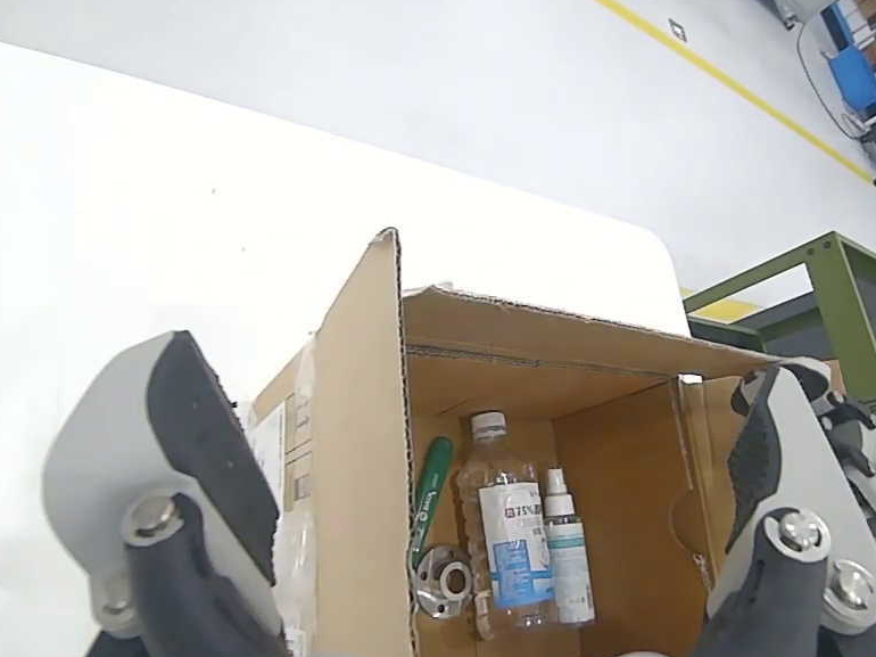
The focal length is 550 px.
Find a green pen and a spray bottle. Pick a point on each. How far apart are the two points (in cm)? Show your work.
Green pen: at (431, 485), depth ≈ 45.5 cm
Spray bottle: at (568, 557), depth ≈ 47.7 cm
Offset across the image ≈ 13.6 cm
Depth offset = 47.7 − 45.5 = 2.2 cm
Total distance = √(offset across the image² + depth offset²) = √(13.6² + 2.2²) = 13.8 cm
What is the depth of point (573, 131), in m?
1.91
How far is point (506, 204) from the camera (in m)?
0.63
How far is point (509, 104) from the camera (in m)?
1.73
